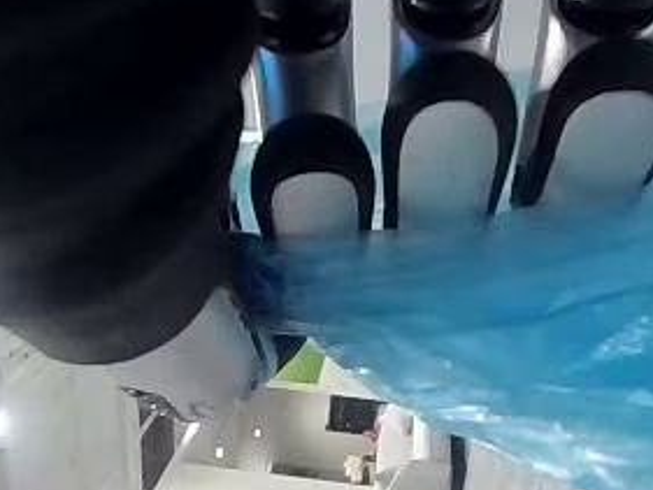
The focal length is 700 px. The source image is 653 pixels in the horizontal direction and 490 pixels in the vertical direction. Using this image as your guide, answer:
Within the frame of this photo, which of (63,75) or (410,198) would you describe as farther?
(410,198)

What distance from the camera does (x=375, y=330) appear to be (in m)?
0.113

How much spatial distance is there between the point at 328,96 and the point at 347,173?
12mm

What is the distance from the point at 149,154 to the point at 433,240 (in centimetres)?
5.6

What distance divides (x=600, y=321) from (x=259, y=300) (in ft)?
0.173

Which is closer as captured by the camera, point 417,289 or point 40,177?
point 40,177

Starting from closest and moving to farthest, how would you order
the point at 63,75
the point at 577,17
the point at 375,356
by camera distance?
the point at 63,75
the point at 577,17
the point at 375,356

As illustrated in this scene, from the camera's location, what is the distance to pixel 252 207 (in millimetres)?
109

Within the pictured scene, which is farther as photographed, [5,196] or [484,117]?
[484,117]

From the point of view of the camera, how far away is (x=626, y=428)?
0.109 metres

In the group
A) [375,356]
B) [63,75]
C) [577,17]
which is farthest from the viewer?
[375,356]

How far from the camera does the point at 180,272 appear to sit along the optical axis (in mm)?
82

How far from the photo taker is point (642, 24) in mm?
94

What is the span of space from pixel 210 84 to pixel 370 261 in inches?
2.01

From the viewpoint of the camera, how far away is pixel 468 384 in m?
0.114

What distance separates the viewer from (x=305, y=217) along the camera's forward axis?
0.107m

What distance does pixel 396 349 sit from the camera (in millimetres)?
114

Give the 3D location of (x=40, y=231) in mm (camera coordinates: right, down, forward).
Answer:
(-25, -1, 62)

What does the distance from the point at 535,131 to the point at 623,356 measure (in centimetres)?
3.7

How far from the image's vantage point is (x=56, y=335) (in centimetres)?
7.9

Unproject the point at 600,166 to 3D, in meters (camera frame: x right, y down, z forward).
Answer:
(0.039, -0.011, 0.105)

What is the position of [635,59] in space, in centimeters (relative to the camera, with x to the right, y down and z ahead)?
(3.9, -2.3, 9.5)

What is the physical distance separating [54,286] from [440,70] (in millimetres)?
56
